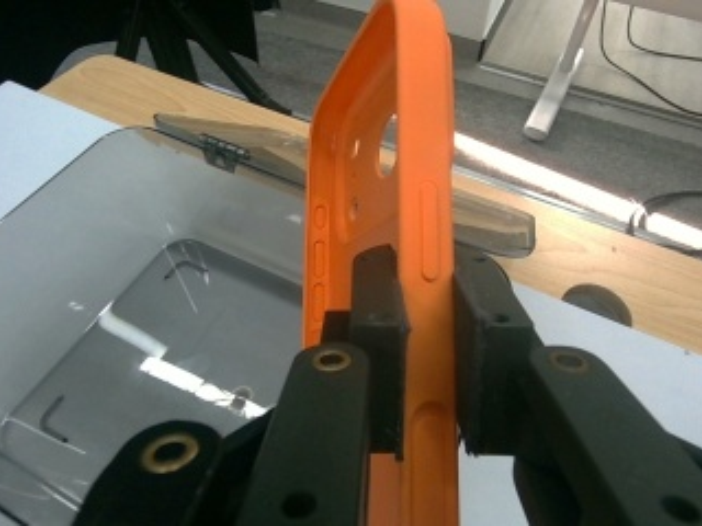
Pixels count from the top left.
[request] Of the surface at 277,253 and the surface at 253,51, which has the smaller depth?
[reply] The surface at 277,253.
[request] How far off is the surface at 374,268 from whoever took this picture, in mm?
[reply] 98 millimetres.
[request] how far away is the surface at 569,253 from the surface at 374,268
Report lengths in mm.
[reply] 308 millimetres.
[request] What's nearer the camera in this picture, the surface at 663,266 or the surface at 474,419?
[reply] The surface at 474,419.
[request] Let me know the depth of the surface at 569,253. Report lengths in mm.
[reply] 359 millimetres.
[request] How far apart are the surface at 277,253 and the surface at 253,51 in real space, point to point, in mm?
[reply] 1299 millimetres.
[request] I'd like the distance from the camera to the surface at 578,200. Report lengths in mm.
[reply] 1239 millimetres.
